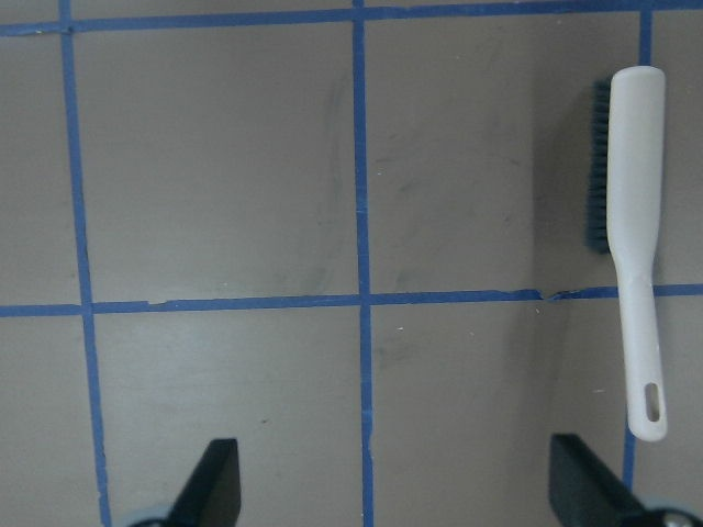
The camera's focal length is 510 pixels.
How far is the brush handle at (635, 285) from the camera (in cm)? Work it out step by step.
Actual size ≈ 27.1 cm
Opposite edges: (635, 67), (636, 436)
Size in the image = √((636 - 635)² + (436 - 67)²) = 369 px
Distance = focal length · actual size / size in the image = 510 · 27.1 / 369 = 37.5 cm
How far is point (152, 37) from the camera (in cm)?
42.1
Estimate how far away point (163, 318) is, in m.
0.451
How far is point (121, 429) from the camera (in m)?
0.464
